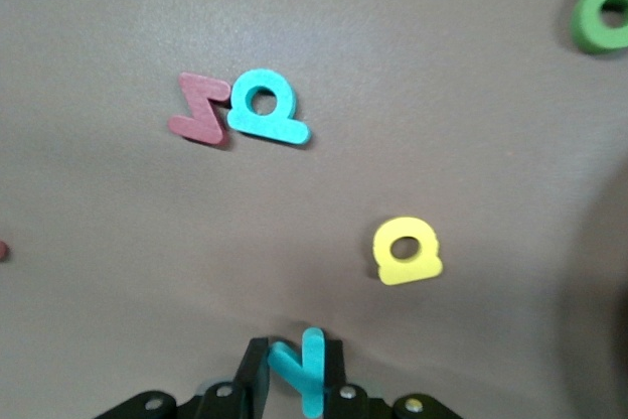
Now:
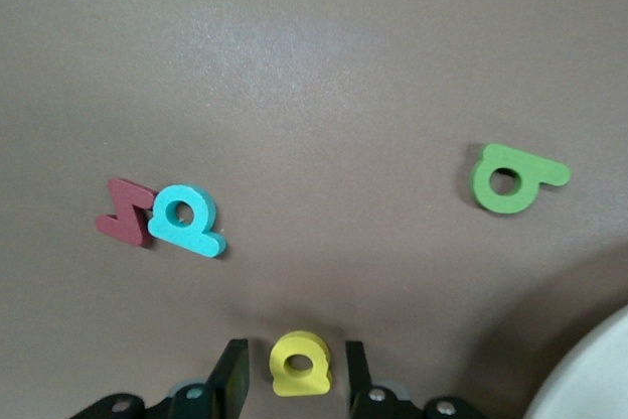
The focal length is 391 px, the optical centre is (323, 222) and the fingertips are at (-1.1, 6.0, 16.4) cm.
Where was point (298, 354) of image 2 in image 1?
[405, 237]
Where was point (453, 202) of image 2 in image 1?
[553, 53]
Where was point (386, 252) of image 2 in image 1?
[484, 117]
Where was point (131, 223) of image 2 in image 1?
[207, 119]
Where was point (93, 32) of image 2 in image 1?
out of view
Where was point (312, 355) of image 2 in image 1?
[420, 235]
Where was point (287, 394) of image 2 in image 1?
[396, 282]
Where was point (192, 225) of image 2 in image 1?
[276, 110]
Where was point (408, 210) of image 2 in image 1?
[504, 67]
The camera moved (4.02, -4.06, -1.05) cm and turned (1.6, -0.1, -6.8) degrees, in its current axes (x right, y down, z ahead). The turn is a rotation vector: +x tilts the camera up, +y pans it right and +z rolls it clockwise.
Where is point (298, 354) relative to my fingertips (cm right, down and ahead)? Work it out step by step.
In image 1: (405, 237)
Lens distortion: small
With the camera's turn undone = (405, 237) rotated by (-1.6, 0.1, 6.8) degrees = (403, 258)
Shift in x = 403 − 298 = 105 px
Pixels from centre = 403 − 323 = 80 px
Depth = (focal length × move right − pixels from centre × move ahead) ÷ shift = (391 × 4.02 − 80 × (-1.05)) ÷ 105 = (1571.82 − (-84)) ÷ 105 = 1655.82 ÷ 105 = 15.8 cm
Right of the camera = (x − centre x) × depth ÷ focal length = (298 − 323) × 15.8 ÷ 391 = -1.0 cm
Down from the camera = (y − centre y) × depth ÷ focal length = (354 − 222) × 15.8 ÷ 391 = 5.3 cm
Offset = (right, down, depth) − fingertips = (-1.0, 5.3, 15.8) − (-1.1, 6.0, 16.4) = (0.1, -0.7, -0.6) cm
Between the fingers? yes
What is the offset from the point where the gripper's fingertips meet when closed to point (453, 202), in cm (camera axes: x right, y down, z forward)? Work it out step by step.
In image 1: (553, 53)
Lens distortion: small
With the camera's turn undone = (553, 53) rotated by (-1.6, 0.1, 6.8) degrees = (569, 94)
Shift in x = 569 − 453 = 116 px
Pixels from centre = 569 − 323 = 246 px
Depth = (focal length × move right − pixels from centre × move ahead) ÷ shift = (391 × 4.02 − 246 × (-1.05)) ÷ 116 = (1571.82 − (-258.3)) ÷ 116 = 1830.12 ÷ 116 = 15.8 cm
Right of the camera = (x − centre x) × depth ÷ focal length = (453 − 323) × 15.8 ÷ 391 = 5.3 cm
Down from the camera = (y − centre y) × depth ÷ focal length = (202 − 222) × 15.8 ÷ 391 = -0.8 cm
Offset = (right, down, depth) − fingertips = (5.3, -0.8, 15.8) − (-1.1, 6.0, 16.4) = (6.4, -6.8, -0.6) cm
Between the fingers? no
